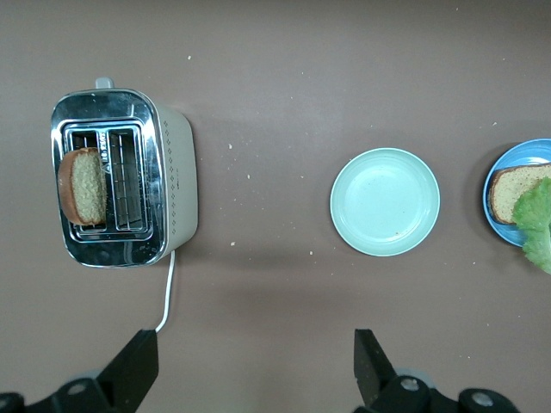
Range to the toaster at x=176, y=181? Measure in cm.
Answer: It's roughly 50.9 cm from the lens.
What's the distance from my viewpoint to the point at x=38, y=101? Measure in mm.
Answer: I'd estimate 628 mm.
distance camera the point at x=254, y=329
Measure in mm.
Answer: 667 mm, roughly.
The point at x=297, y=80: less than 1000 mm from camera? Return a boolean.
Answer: True
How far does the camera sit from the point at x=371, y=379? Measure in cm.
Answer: Close to 12.1 cm.
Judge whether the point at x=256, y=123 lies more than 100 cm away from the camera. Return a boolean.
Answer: False
